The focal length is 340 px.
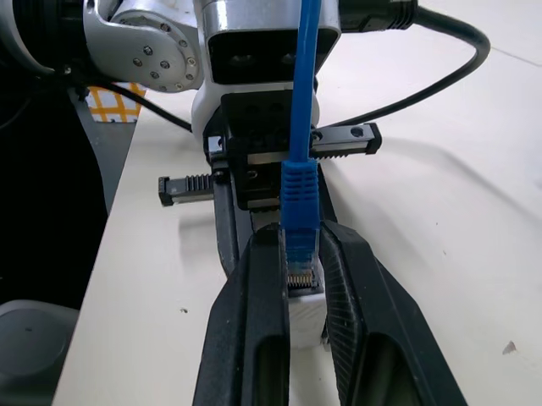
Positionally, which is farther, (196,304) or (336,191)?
(336,191)

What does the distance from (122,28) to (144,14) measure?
0.014 m

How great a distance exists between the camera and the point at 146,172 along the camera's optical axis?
0.752 feet

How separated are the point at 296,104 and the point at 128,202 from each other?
0.155m

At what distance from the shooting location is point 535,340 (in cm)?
14.6

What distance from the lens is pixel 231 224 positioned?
0.126 m

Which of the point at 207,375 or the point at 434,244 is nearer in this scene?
the point at 207,375

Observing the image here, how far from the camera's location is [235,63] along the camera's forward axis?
11.4cm

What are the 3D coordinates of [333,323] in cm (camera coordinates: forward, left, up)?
(7.6, -1.5, -2.8)

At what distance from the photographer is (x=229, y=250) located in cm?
12.0

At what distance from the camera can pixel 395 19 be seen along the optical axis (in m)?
0.120

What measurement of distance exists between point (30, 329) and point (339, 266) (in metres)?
0.321

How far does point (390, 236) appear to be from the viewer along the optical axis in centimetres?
19.2

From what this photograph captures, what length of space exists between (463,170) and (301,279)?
0.616 ft

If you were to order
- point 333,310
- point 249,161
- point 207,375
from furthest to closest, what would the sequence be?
point 249,161 > point 333,310 > point 207,375

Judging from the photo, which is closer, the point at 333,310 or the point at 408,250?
the point at 333,310

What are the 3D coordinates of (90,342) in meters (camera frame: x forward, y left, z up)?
(0.141, 0.075, -0.060)

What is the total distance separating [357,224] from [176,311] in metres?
0.113

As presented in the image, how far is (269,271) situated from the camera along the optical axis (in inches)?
2.81

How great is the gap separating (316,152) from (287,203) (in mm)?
58

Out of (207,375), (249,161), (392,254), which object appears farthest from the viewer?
(392,254)

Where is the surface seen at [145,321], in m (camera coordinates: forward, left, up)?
(0.149, 0.054, -0.054)

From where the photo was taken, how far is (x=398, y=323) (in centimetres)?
6.1
